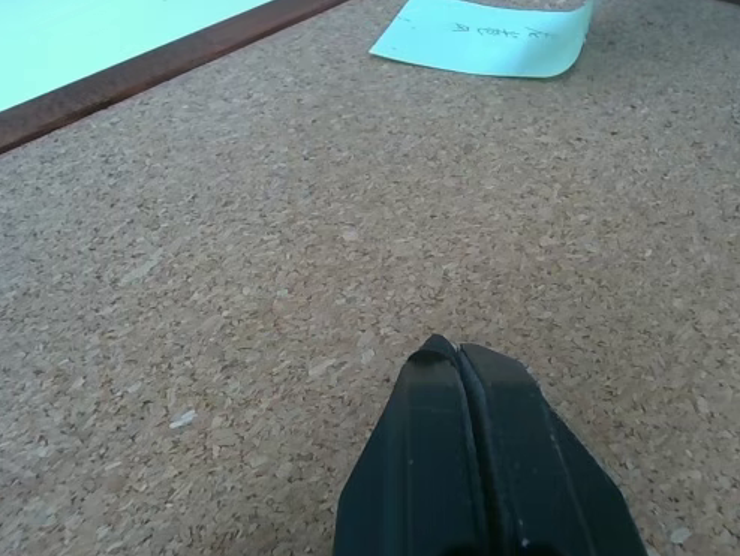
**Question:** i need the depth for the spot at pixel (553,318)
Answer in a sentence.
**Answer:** The spot at pixel (553,318) sits about 4.4 inches away.

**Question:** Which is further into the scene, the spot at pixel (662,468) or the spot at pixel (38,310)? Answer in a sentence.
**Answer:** The spot at pixel (38,310) lies farther out.

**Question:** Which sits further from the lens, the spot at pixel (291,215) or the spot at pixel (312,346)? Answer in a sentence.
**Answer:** That would be the spot at pixel (291,215).

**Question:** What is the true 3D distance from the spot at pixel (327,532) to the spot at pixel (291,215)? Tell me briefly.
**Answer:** ~3.0 inches

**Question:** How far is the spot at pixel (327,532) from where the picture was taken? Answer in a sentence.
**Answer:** I'd say 3.5 inches.

